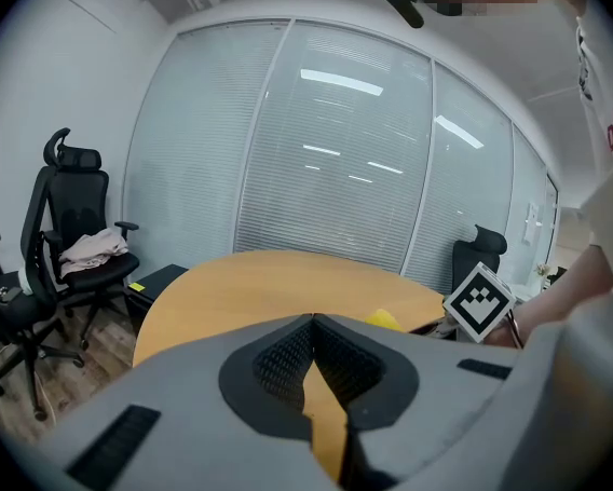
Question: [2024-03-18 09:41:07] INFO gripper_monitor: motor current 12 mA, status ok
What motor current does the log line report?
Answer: 12 mA

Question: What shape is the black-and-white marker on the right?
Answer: Square, tilted like a diamond

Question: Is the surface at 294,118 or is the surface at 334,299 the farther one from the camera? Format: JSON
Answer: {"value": "surface at 294,118"}

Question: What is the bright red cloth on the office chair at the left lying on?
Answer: The chair's seat, but the cloth is pale pinkish, not bright red.

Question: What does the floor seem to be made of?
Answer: The floor seems to be made of wood or wood-look planks.

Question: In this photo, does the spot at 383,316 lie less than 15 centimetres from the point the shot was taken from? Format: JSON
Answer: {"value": false}

